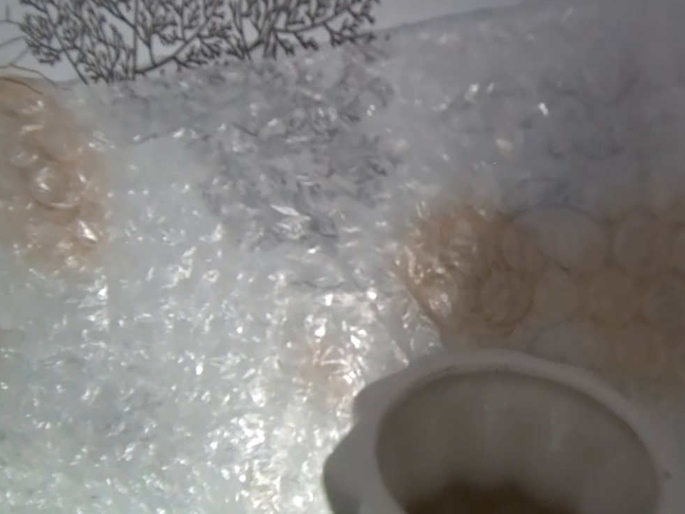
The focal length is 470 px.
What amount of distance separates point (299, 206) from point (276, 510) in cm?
8.0

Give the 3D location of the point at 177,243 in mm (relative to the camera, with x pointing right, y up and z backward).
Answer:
(-35, 2, -122)

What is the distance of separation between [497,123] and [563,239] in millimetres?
23

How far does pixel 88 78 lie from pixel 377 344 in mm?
80

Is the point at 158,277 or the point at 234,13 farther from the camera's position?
the point at 158,277

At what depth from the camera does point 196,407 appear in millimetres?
136

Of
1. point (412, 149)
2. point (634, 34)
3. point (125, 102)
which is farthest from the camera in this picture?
point (125, 102)

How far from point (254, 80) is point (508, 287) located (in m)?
0.063

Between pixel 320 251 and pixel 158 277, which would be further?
pixel 158 277

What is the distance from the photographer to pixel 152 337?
135 mm

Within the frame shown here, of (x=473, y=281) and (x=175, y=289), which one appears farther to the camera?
(x=175, y=289)

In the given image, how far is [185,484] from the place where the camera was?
0.481ft

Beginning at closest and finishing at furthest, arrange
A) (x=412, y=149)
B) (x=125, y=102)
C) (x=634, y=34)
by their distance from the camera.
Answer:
1. (x=634, y=34)
2. (x=412, y=149)
3. (x=125, y=102)

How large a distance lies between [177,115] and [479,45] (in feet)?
0.212

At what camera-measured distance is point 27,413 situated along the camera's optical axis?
16.5 cm

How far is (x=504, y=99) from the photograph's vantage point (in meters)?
0.081

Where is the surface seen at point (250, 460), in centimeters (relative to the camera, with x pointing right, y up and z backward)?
(-2.3, -5.0, -13.3)

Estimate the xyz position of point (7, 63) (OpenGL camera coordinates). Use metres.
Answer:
(-0.068, 0.038, -0.129)

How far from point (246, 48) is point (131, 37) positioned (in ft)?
0.084

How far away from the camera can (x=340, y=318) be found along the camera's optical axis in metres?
0.108

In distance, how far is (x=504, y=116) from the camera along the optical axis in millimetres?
81

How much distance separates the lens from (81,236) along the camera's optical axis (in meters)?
0.135

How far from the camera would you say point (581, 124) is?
7.5 centimetres
